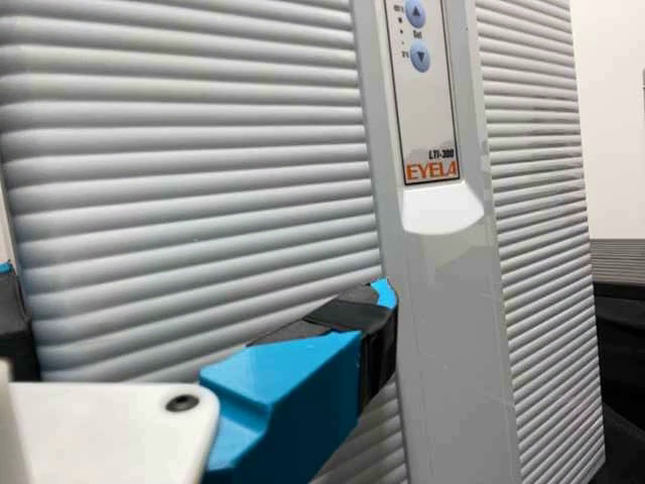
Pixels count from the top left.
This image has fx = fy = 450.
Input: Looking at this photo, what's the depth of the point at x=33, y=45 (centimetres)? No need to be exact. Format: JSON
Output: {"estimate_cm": 12}
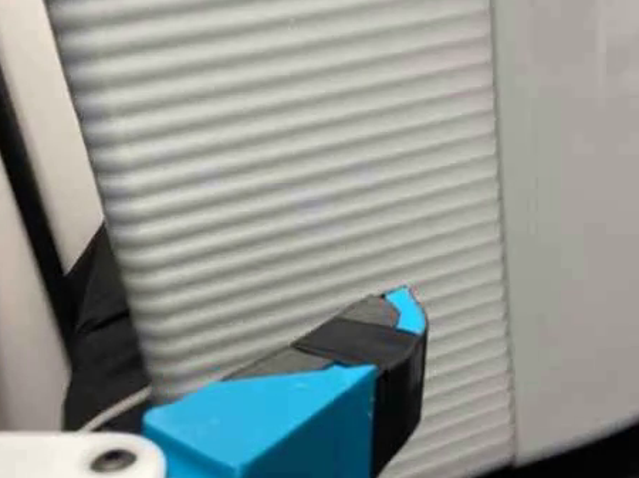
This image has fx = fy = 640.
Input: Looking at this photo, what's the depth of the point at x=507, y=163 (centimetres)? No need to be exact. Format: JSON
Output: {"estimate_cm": 21}
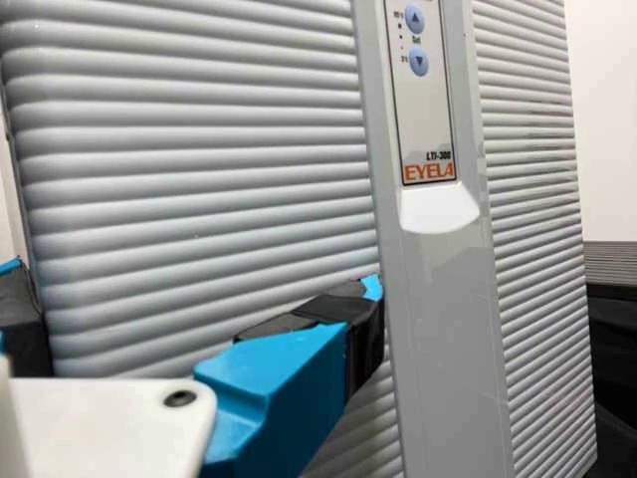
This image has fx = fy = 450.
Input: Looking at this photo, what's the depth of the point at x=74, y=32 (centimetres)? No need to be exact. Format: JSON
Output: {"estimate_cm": 13}
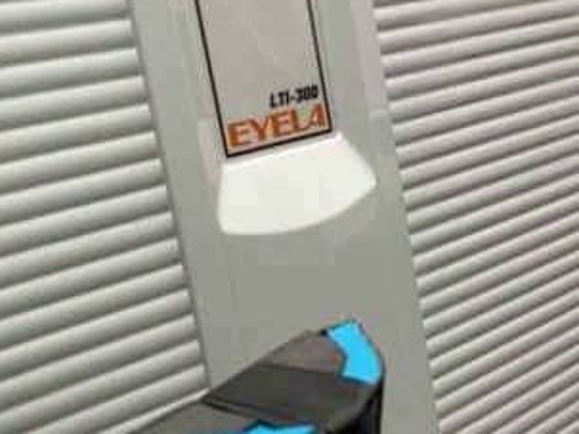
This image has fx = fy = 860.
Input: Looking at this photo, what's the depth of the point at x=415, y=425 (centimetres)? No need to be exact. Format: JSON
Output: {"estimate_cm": 28}
